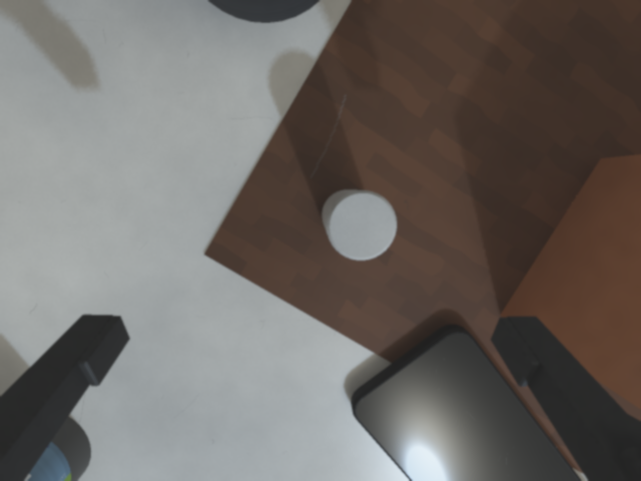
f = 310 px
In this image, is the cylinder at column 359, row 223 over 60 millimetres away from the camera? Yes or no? yes
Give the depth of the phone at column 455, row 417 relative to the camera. roughly 166 millimetres
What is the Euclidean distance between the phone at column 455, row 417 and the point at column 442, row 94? roughly 163 millimetres
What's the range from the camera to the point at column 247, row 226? roughly 154 millimetres
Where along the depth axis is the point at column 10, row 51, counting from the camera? roughly 139 millimetres
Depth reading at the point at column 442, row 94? roughly 147 millimetres
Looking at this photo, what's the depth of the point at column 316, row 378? roughly 170 millimetres
